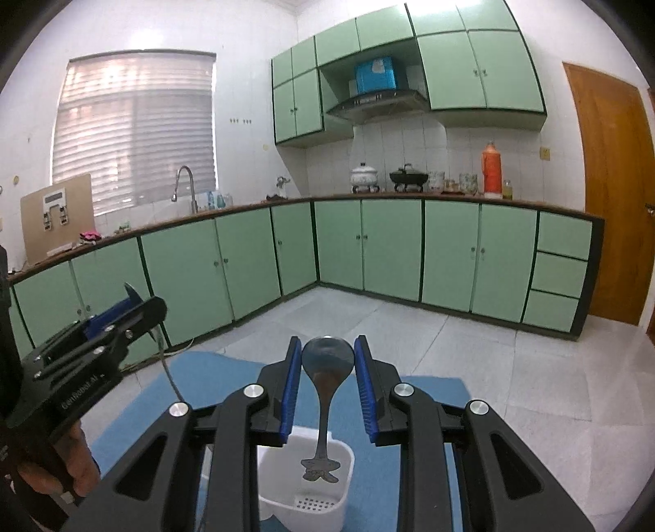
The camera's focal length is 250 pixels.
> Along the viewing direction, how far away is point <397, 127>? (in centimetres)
Roughly 187.6 cm.
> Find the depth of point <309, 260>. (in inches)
Roughly 84.9 in.
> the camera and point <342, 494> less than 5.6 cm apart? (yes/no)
No.
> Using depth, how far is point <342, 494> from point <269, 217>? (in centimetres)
Roughly 177.9 cm.
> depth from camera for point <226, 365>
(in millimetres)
Roughly 466 mm.
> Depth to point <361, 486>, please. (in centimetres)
Roughly 22.3 cm.
